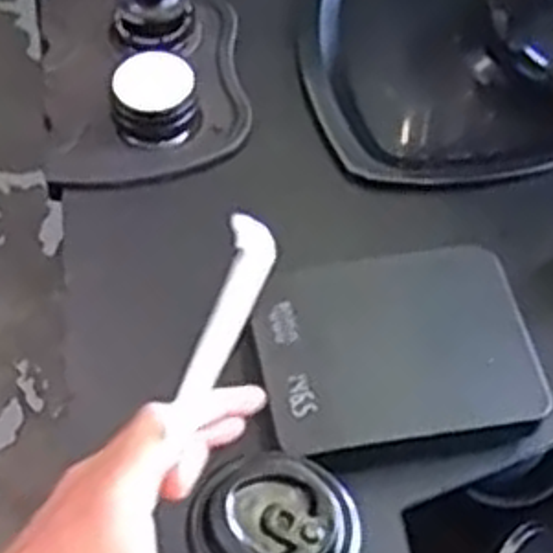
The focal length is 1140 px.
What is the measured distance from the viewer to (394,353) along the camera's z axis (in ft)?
2.345

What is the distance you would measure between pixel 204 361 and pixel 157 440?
0.041 m

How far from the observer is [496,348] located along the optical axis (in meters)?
0.699

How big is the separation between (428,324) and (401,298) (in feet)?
0.083

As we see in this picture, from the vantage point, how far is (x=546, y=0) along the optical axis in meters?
0.861

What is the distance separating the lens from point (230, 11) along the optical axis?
0.902 metres

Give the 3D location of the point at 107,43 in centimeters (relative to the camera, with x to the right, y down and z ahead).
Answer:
(-13.4, -18.4, 89.7)

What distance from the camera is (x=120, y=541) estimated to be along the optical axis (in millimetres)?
464

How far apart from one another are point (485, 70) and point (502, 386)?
0.304 metres

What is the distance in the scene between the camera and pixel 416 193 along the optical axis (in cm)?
82.4

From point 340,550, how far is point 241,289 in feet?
0.513

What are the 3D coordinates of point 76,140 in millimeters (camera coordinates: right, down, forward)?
(-145, -99, 821)

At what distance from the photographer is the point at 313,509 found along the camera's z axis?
21.30 inches

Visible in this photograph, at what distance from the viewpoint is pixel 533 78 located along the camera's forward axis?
88.2cm

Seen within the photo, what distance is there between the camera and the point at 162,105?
31.44 inches

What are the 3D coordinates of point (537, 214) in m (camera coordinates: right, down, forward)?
(0.174, -0.041, 0.797)

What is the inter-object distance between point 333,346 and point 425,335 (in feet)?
0.186

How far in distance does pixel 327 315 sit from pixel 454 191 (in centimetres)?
14.8
